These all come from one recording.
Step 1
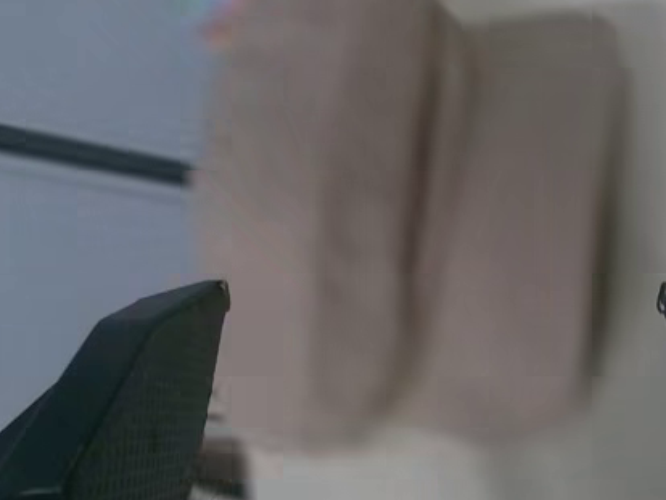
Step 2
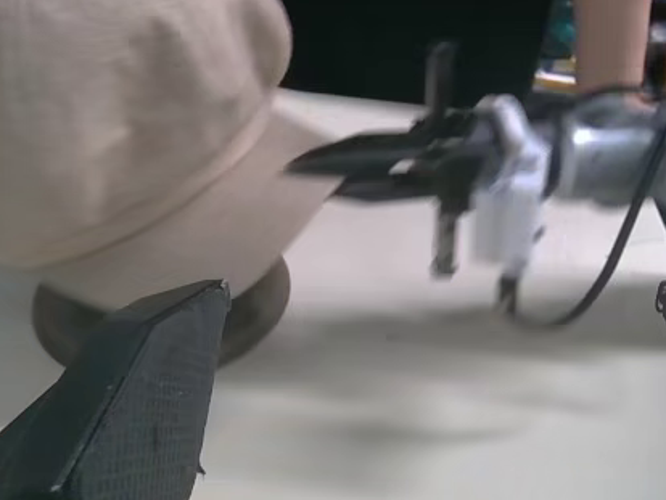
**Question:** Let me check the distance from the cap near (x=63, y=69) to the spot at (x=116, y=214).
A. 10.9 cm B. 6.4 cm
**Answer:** B

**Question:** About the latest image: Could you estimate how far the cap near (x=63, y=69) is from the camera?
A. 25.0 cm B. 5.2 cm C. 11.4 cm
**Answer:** A

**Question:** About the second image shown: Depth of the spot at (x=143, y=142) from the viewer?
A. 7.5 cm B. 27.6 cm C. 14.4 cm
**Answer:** B

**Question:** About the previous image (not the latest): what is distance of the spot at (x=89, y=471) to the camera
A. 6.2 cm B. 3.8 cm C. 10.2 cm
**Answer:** A

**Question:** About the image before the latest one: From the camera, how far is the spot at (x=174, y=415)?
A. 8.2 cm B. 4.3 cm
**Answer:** A

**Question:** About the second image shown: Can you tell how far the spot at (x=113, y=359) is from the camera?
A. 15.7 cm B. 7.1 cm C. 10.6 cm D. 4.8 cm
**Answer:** B

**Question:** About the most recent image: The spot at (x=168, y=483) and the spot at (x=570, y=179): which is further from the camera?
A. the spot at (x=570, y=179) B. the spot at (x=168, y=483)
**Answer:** A

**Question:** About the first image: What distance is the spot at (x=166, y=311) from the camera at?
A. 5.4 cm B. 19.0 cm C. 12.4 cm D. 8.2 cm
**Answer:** D

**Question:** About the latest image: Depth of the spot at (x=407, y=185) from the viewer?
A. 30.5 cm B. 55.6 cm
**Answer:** A

